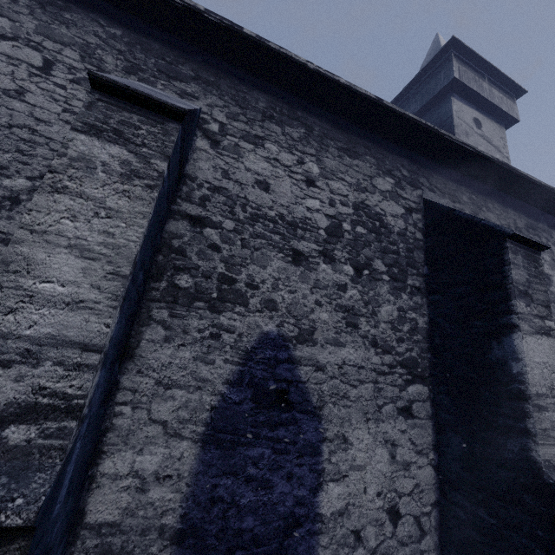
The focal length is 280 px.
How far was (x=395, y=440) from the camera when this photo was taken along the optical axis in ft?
10.6

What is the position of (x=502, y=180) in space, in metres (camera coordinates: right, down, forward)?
(4.25, -1.83, 5.24)

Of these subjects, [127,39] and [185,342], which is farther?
[127,39]

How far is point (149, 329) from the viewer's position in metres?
2.60

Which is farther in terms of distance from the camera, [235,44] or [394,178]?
[394,178]

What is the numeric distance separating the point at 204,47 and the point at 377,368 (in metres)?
4.73

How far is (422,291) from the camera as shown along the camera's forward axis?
404cm

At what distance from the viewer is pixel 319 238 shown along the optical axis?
3.60 meters

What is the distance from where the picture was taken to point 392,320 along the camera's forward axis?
145 inches

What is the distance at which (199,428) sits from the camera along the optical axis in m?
2.54

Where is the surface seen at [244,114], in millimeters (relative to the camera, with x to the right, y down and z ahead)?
(-442, -2153, 3674)

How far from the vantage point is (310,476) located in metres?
2.79

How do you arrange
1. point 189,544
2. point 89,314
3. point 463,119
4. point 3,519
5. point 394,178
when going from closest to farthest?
1. point 3,519
2. point 89,314
3. point 189,544
4. point 394,178
5. point 463,119

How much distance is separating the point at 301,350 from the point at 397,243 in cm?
225

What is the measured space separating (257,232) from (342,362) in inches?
72.0

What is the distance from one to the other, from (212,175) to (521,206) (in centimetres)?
628

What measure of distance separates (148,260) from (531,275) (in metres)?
4.16

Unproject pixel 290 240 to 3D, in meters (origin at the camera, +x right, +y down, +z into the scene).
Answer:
(0.16, -0.45, 3.43)

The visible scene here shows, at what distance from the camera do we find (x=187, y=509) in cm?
235

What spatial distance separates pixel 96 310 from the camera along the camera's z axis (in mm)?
1600

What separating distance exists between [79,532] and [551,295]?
7.55 m

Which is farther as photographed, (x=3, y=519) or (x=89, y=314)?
(x=89, y=314)

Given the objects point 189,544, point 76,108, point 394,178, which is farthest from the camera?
point 394,178
